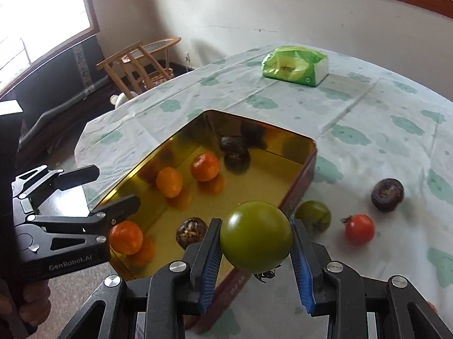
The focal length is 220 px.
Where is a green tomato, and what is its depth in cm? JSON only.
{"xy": [255, 232], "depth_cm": 9.8}
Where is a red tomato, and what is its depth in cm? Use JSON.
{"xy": [359, 226], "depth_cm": 19.4}
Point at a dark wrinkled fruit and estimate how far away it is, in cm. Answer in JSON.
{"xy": [387, 195], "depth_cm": 21.4}
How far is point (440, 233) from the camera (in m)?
0.188
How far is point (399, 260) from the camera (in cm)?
18.0
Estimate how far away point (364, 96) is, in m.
0.407
